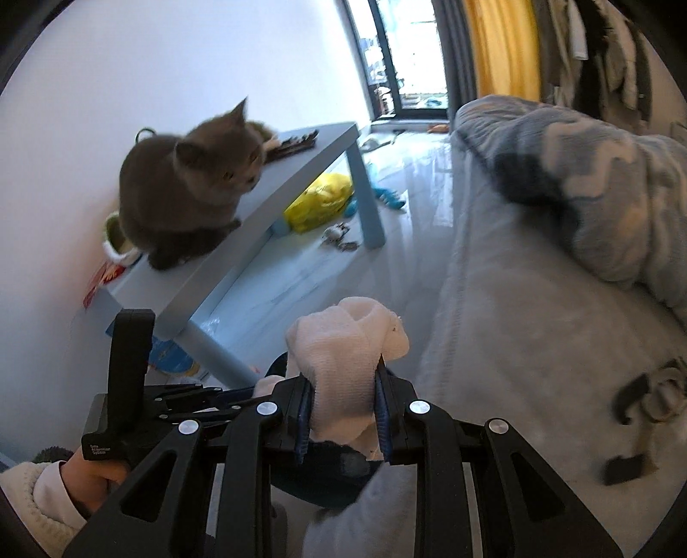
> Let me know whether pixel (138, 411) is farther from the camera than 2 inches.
Yep.
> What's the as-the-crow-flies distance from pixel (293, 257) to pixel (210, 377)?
About 56.0 centimetres, straight-line.
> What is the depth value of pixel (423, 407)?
Approximately 7.5 centimetres.
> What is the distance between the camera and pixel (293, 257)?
104.5 centimetres, roughly.
